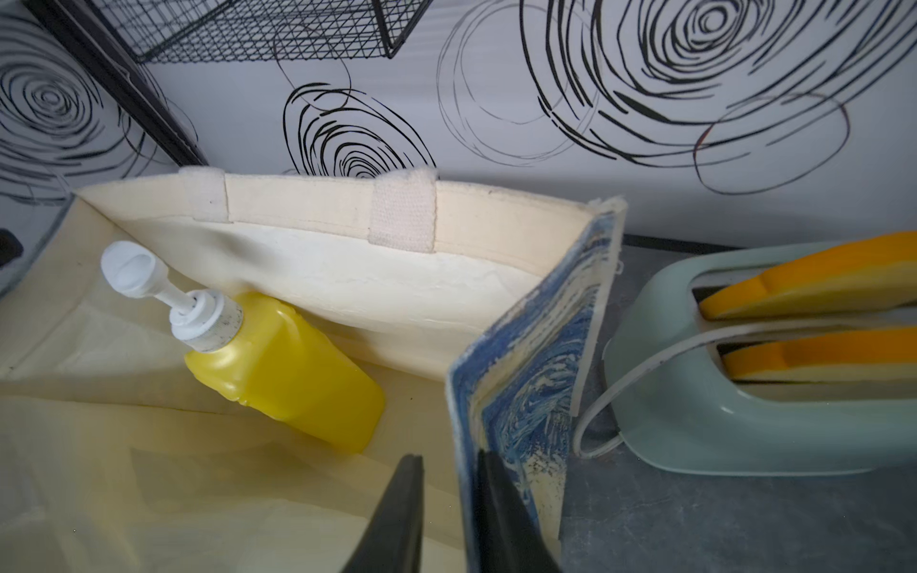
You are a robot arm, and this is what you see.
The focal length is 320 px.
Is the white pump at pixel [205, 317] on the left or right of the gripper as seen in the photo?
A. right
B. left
B

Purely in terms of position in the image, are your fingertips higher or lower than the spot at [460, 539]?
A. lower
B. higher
B

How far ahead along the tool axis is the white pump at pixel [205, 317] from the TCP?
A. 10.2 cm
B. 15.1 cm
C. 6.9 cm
A

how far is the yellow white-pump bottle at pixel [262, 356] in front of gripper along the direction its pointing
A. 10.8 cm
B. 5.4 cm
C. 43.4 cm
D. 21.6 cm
A

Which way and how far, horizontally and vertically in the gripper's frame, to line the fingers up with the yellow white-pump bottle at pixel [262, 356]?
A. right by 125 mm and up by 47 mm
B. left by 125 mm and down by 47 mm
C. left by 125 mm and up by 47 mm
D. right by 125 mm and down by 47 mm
B

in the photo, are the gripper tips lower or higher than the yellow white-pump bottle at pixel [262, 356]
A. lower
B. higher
A

